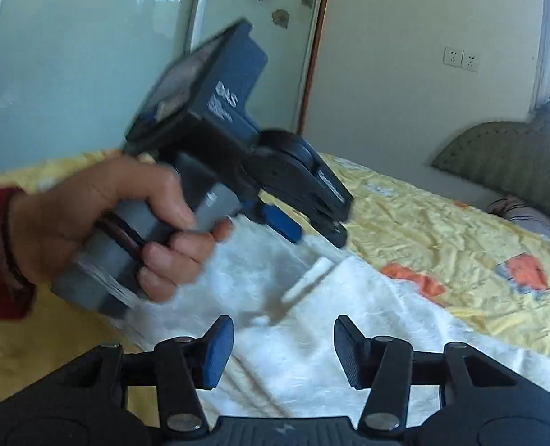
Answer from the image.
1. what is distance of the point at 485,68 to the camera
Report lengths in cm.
119.6 centimetres, roughly.
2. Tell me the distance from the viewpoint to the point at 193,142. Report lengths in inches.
About 6.8 inches from the camera.
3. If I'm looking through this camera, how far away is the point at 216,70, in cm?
Looks like 16.3 centimetres.
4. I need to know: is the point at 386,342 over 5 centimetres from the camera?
Yes.
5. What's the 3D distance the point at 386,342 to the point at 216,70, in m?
~0.151 metres
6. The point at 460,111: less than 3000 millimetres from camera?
Yes.
